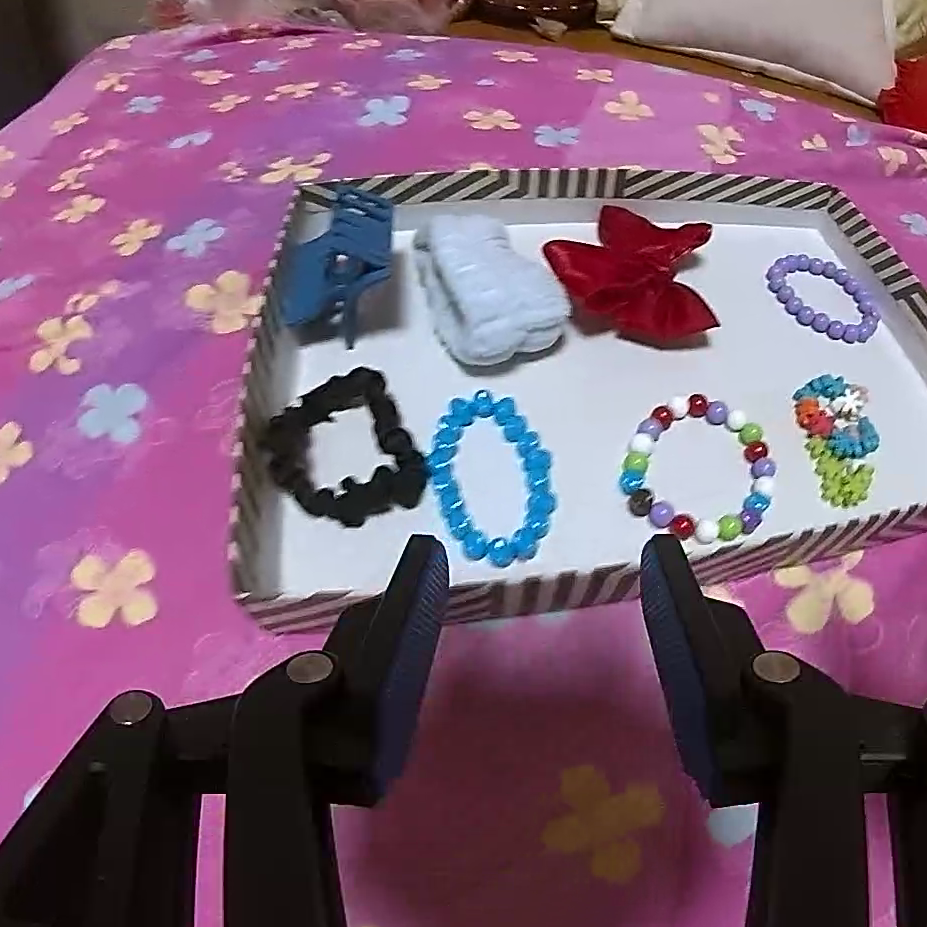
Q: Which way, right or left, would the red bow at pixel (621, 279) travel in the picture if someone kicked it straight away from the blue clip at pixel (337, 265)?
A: right
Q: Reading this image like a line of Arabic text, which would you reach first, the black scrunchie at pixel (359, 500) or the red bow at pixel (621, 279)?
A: the red bow
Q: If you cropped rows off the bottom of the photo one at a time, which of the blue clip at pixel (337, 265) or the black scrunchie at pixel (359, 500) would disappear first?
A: the black scrunchie
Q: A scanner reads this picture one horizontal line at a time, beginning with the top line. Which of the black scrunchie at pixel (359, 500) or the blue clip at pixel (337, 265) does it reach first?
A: the blue clip
